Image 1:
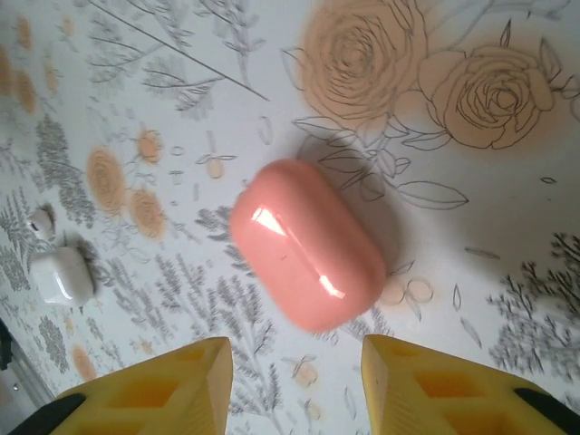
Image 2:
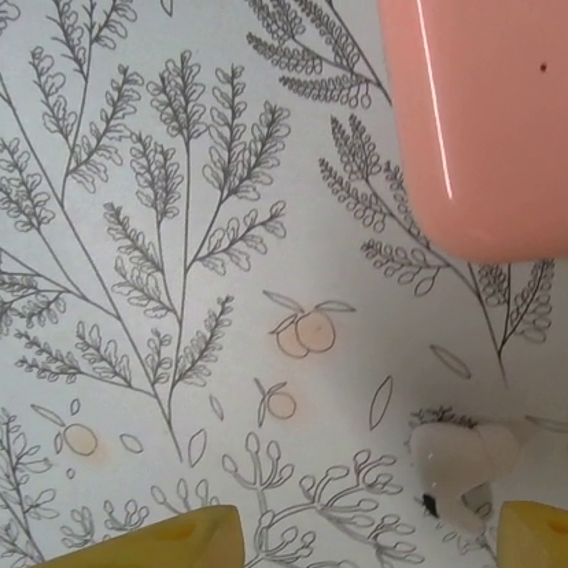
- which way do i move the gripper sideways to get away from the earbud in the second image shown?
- Left
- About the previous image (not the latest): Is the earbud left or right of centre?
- Left
